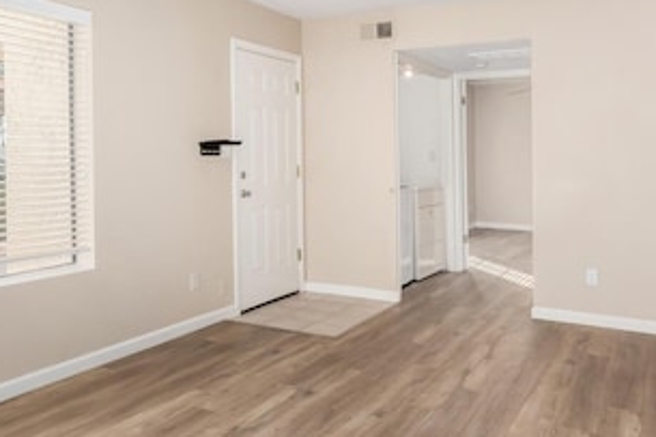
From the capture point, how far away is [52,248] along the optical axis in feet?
11.8

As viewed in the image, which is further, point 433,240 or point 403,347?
point 433,240

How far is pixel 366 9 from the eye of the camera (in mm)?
5336

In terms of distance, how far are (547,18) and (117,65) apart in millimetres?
3246

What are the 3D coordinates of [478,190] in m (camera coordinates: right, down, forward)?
(2.44, -0.51, 10.46)

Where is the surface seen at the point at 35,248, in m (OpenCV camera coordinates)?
(-1.65, 0.16, 3.50)

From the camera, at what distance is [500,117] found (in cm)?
1016

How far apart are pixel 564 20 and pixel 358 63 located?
5.66 ft

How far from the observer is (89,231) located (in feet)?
12.3

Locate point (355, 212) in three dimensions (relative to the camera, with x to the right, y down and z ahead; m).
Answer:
(0.24, -0.08, 5.71)

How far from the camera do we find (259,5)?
5.12m

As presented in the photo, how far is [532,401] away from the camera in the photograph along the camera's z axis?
3511 millimetres

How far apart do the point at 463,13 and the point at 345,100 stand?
1259 mm

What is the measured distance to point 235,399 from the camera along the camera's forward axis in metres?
3.44

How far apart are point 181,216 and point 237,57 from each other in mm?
1412

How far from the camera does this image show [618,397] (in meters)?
3.58

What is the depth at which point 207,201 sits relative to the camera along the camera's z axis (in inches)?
186

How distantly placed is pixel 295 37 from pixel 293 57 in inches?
7.9

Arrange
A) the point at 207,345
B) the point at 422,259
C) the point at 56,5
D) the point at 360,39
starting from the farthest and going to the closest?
1. the point at 422,259
2. the point at 360,39
3. the point at 207,345
4. the point at 56,5

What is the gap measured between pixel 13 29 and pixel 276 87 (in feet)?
8.27

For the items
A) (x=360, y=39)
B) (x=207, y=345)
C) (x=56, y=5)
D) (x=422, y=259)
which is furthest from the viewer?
(x=422, y=259)

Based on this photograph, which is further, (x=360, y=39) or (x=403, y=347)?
(x=360, y=39)
